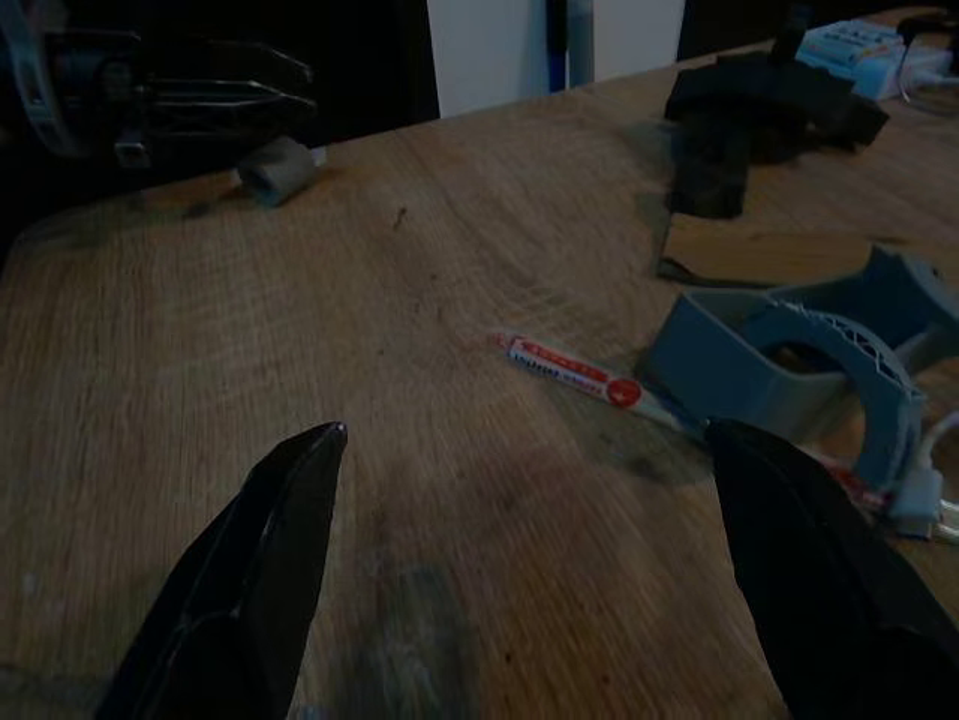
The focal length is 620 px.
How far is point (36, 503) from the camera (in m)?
0.19
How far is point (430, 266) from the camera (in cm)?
26.8
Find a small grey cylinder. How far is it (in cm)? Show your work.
Pixel: (277, 168)
Opposite edges: (248, 190), (308, 149)
Size in the image = sqrt((308 - 248)^2 + (190 - 149)^2) = 73 px
True size ≈ 3.9 cm
Distance from the camera = focal length * true size / size in the image = 620 * 3.9 / 73 = 33.1 cm
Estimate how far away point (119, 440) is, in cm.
20.8
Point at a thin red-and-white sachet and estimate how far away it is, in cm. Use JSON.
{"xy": [577, 368], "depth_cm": 21.2}
